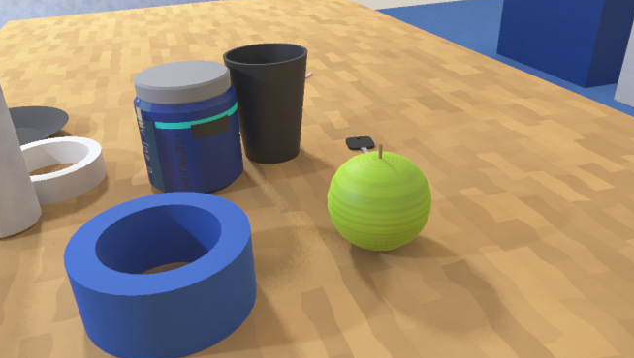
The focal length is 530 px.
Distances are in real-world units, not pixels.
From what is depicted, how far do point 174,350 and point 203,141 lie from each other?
192 mm

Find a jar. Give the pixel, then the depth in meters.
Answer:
(189, 126), 0.425 meters

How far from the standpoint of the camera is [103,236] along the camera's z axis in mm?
325

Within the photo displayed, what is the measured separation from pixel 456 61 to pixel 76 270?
0.66 m

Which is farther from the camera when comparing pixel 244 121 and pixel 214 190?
pixel 244 121

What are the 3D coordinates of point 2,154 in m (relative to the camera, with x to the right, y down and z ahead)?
(-0.233, -0.018, 0.382)

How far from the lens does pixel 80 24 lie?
1.18 meters

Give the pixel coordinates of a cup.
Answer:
(269,99)

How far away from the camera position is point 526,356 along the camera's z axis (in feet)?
0.96

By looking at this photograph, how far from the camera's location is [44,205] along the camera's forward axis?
453 mm

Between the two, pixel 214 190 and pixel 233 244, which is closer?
pixel 233 244

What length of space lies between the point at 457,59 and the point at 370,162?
513mm

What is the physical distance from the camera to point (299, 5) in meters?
1.28

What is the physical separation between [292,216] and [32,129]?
0.37m

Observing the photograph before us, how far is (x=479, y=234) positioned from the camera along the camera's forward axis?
398mm

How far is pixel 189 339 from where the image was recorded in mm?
291

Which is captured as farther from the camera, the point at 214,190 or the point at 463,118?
the point at 463,118

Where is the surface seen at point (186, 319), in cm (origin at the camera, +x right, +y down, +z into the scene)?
(-7.1, 7.7, 28.5)

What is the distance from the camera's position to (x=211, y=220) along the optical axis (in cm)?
34.5
